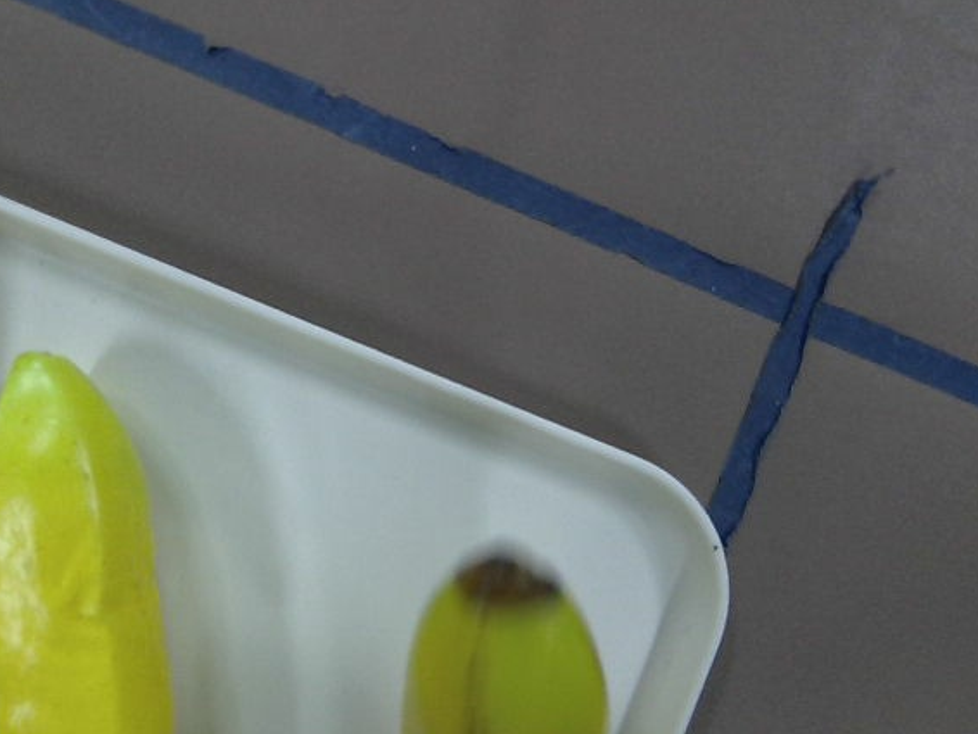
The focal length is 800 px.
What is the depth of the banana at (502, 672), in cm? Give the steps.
True size ≈ 3.9 cm
Edges: (408, 672), (602, 672)
Apparent size = 602 - 408 = 194 px
Depth = focal length × true size / apparent size = 800 × 3.9 / 194 = 16.1 cm
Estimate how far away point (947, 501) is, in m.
0.211
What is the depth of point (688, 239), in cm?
20.8
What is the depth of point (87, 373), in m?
0.197
